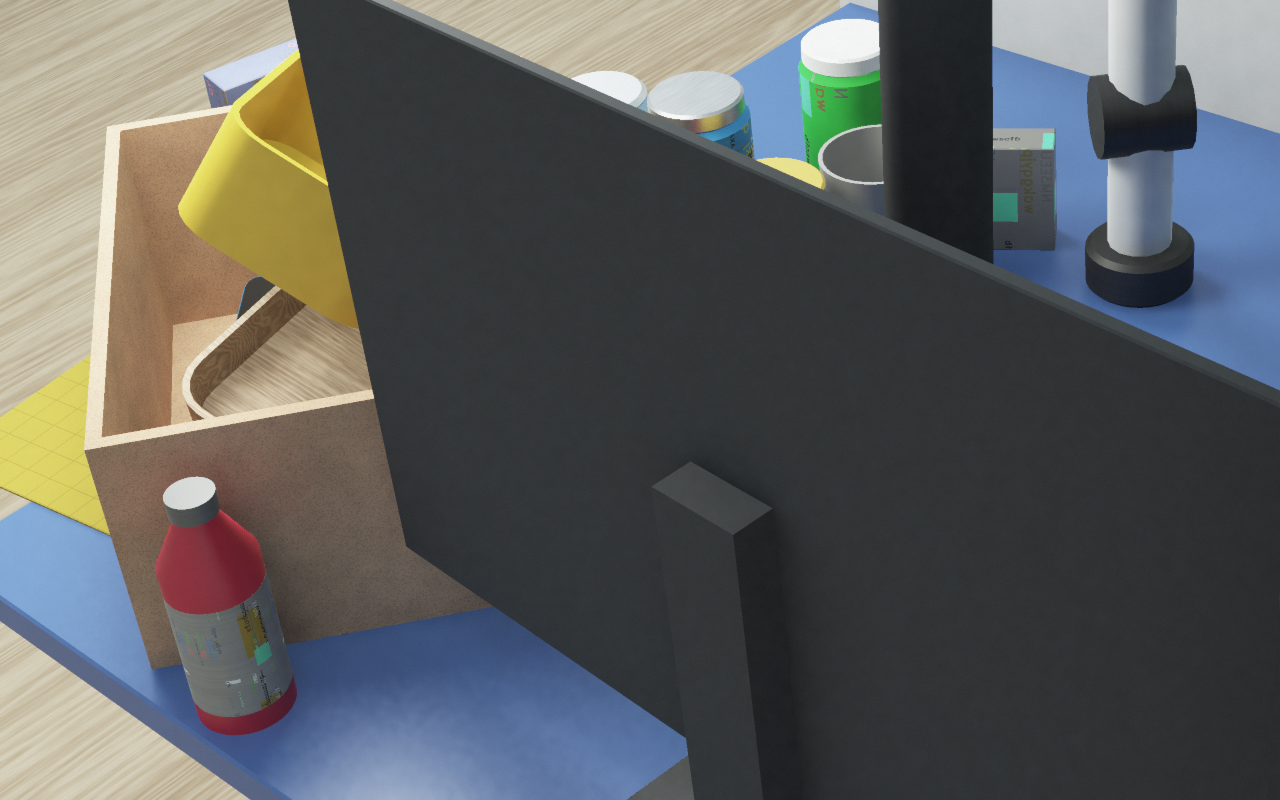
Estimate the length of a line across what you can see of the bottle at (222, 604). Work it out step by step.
True size ≈ 6.0 cm
Opposite edges: (169, 619), (271, 591)
Size in pixels = sqrt((271 - 169)^2 + (619 - 591)^2) = 106 px
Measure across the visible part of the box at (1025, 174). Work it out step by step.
True size ≈ 9.1 cm
Opposite edges: (1025, 128), (1025, 249)
Size in pixels = 249 - 128 = 121 px
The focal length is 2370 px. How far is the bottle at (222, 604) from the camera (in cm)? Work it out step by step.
Depth = focal length * true size / size in pixels = 2370 * 6.0 / 106 = 134.2 cm
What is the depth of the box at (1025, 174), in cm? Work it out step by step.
Depth = focal length * true size / size in pixels = 2370 * 9.1 / 121 = 178.2 cm
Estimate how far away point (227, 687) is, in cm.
139.0
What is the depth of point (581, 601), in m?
1.273
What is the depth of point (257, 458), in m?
1.391
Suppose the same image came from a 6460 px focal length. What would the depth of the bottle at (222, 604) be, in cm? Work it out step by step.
Depth = focal length * true size / size in pixels = 6460 * 6.0 / 106 = 365.7 cm
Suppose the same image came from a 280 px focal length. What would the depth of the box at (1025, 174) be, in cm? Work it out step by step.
Depth = focal length * true size / size in pixels = 280 * 9.1 / 121 = 21.1 cm
